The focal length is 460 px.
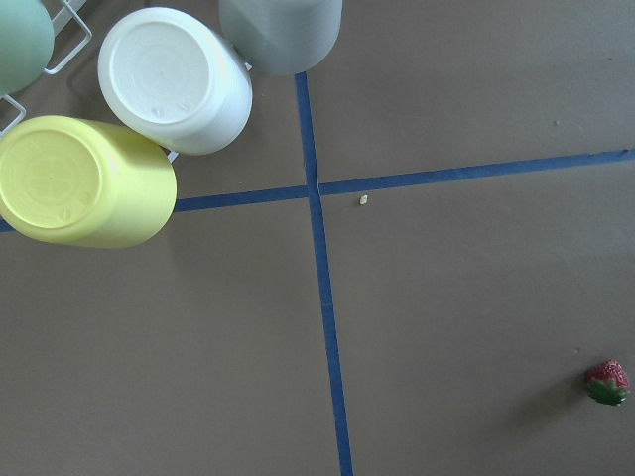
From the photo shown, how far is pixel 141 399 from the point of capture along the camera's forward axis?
0.36 m

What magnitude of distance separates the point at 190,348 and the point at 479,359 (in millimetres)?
234

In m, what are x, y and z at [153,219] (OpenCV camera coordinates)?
(-0.090, -0.012, 0.253)

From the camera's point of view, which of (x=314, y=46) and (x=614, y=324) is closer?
(x=314, y=46)

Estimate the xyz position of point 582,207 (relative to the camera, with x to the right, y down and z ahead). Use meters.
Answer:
(0.220, -0.027, 0.382)

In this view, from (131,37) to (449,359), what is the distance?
1.052 feet

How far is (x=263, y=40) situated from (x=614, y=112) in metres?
0.31

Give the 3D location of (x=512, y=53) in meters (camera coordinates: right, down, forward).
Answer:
(0.157, -0.152, 0.372)

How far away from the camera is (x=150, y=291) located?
35.9 centimetres

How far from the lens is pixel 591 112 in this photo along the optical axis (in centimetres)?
37.9

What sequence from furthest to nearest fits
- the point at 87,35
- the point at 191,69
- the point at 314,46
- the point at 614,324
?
the point at 614,324, the point at 87,35, the point at 314,46, the point at 191,69

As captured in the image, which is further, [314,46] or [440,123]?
[440,123]

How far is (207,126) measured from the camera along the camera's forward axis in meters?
0.22

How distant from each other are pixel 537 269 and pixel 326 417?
8.33 inches

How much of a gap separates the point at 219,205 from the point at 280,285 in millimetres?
78

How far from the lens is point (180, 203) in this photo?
35.8cm

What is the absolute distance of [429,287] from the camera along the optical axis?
375 millimetres

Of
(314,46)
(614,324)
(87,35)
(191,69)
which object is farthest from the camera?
(614,324)

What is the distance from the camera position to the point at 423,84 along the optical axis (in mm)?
368

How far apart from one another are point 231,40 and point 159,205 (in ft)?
0.34

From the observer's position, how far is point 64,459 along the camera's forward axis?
1.181 feet

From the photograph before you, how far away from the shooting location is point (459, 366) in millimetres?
380
